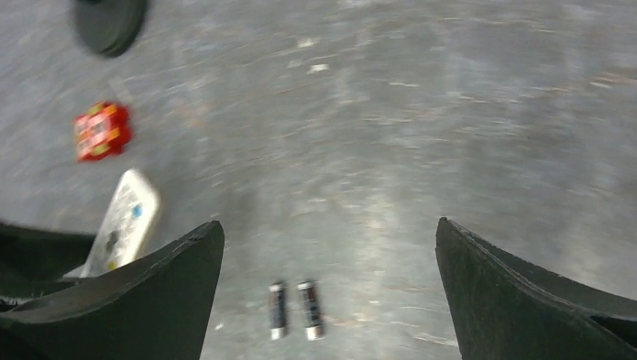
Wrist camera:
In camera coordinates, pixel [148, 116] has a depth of 0.401 meters.
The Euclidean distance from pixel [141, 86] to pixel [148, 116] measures 0.034 meters.
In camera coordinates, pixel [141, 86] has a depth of 0.408 meters.
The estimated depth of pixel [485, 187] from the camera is 0.244 meters.
